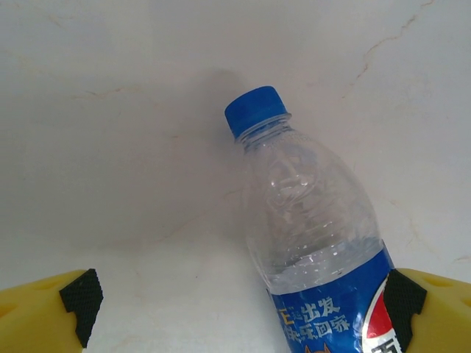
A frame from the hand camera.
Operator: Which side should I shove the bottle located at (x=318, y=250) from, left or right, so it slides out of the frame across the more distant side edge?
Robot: right
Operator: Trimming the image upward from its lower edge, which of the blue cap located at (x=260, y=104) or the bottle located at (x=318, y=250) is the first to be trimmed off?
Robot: the bottle
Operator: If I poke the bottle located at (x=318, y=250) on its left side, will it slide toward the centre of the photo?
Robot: no
